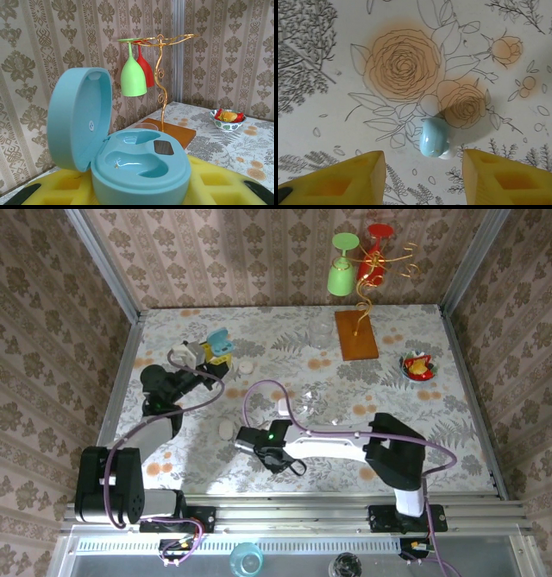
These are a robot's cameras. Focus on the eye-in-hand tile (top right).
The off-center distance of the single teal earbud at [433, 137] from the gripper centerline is 0.005m right.
